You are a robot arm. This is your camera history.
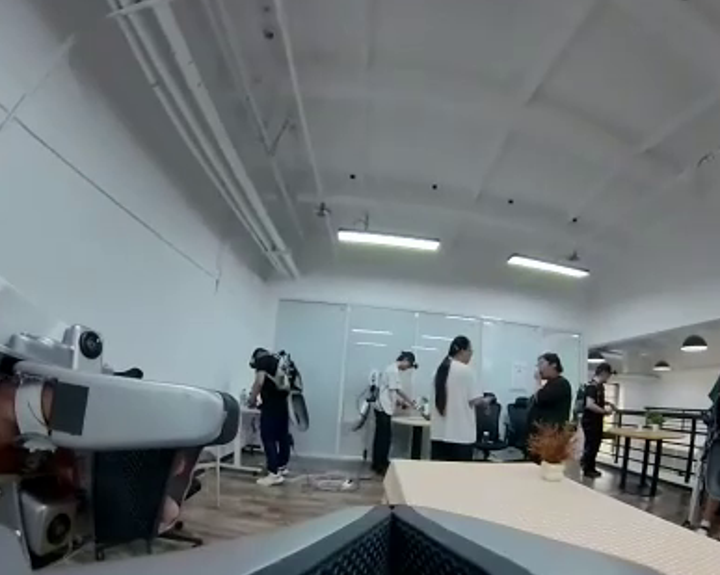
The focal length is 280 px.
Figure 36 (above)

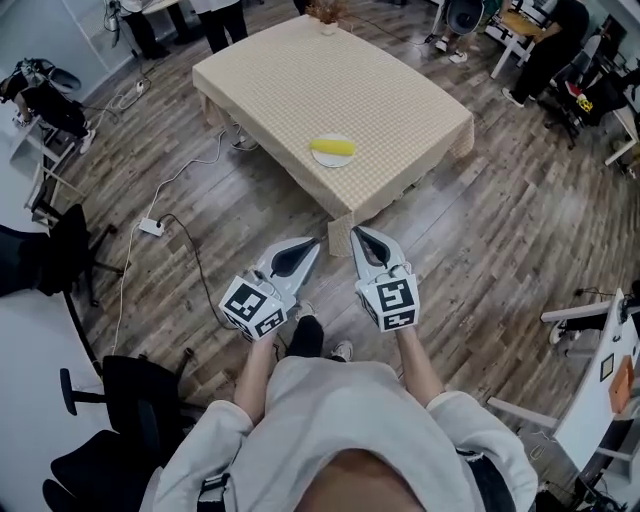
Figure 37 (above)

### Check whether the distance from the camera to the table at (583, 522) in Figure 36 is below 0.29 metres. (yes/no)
no

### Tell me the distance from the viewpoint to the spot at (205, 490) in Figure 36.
The spot at (205, 490) in Figure 36 is at a depth of 2.02 metres.

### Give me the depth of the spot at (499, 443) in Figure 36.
The spot at (499, 443) in Figure 36 has a depth from the camera of 3.09 metres.

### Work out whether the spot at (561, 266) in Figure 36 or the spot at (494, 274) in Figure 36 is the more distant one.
Of the spot at (561, 266) in Figure 36 and the spot at (494, 274) in Figure 36, the one farther from the camera is the spot at (494, 274) in Figure 36.

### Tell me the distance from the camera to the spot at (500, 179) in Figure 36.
The spot at (500, 179) in Figure 36 lies at roughly 3.26 metres from the camera.

